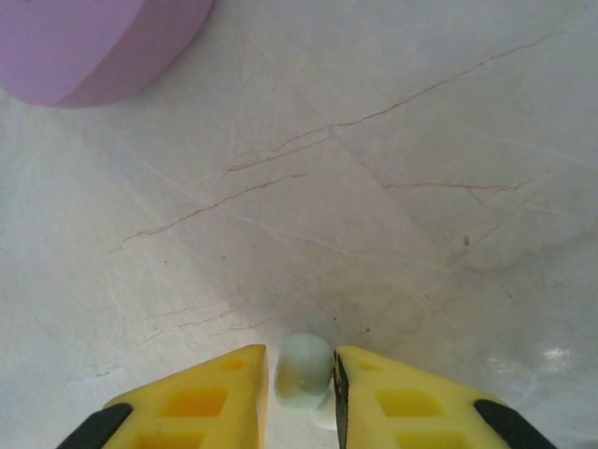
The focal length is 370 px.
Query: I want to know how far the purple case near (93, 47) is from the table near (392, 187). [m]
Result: 0.068 m
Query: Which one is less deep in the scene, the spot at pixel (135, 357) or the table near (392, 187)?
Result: the table near (392, 187)
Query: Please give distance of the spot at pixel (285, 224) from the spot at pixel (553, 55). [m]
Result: 0.065 m
